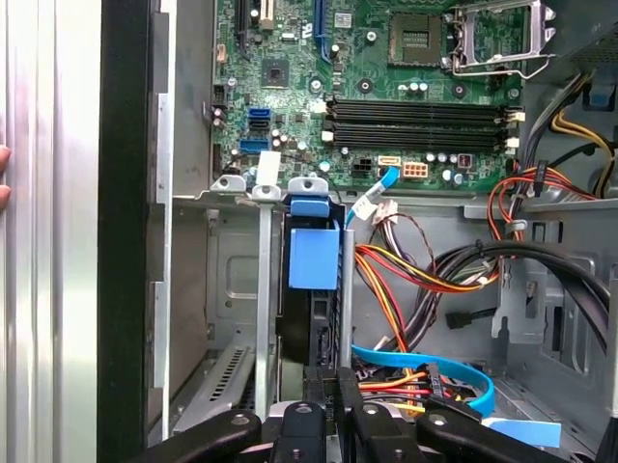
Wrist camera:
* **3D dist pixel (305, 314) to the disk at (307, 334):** 0.9 cm
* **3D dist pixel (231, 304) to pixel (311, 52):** 21.4 cm
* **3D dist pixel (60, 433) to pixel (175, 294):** 21.6 cm
